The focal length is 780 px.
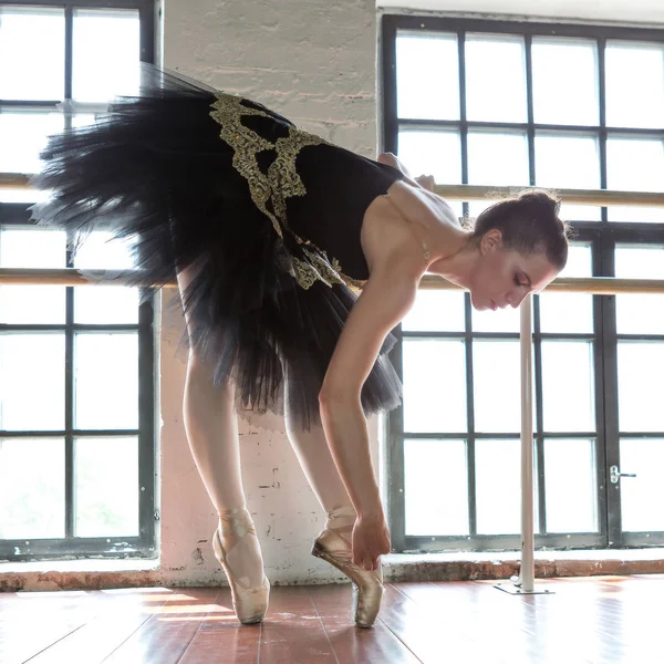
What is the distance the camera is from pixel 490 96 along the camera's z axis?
2711 mm

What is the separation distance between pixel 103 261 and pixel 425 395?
1.33 metres

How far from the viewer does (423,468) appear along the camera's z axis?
2559mm

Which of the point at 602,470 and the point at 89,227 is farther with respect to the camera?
the point at 602,470

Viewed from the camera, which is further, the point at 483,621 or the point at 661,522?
the point at 661,522

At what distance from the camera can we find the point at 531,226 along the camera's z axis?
4.51 feet

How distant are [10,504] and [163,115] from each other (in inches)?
57.4

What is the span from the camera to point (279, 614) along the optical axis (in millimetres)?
1639

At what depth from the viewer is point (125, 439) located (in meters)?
2.43

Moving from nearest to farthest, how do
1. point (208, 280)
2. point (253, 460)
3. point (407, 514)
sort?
point (208, 280) → point (253, 460) → point (407, 514)

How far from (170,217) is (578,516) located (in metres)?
1.78

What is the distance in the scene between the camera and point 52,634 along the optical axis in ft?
4.67

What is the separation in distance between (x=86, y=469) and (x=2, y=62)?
1346mm

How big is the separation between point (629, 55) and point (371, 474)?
2.26 meters

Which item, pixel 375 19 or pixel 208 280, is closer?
pixel 208 280

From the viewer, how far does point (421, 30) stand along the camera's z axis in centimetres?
266

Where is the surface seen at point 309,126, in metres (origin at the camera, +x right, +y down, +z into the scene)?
(-0.07, -0.59, 2.26)

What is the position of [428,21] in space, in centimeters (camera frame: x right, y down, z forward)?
(33, -106, 266)

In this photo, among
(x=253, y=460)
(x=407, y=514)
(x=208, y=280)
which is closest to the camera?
(x=208, y=280)

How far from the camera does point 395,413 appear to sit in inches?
99.3

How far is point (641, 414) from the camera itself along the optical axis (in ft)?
8.72

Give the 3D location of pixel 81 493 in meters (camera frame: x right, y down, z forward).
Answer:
(-0.78, 0.50, 2.44)

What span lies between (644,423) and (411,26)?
5.11ft
